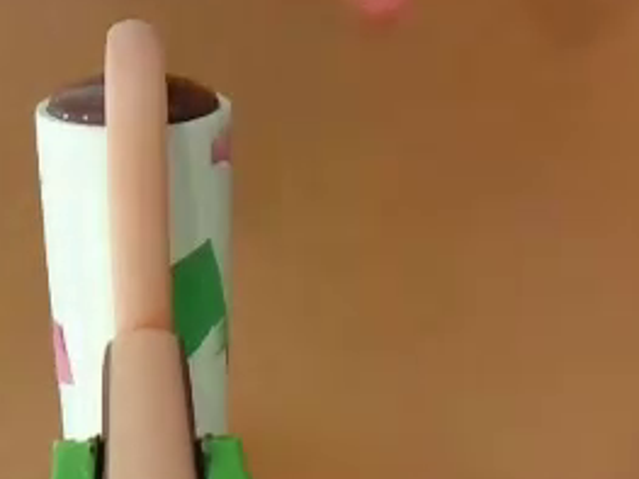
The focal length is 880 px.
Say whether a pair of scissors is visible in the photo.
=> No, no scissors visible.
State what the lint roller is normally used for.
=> Removing lint and hair from fabric
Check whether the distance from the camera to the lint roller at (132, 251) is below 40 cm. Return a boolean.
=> true
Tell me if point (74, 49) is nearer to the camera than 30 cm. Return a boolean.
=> false
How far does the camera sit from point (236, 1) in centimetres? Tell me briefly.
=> Approximately 49.7 cm.
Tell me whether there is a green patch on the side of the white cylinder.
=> Yes, there is a green patch on its side.
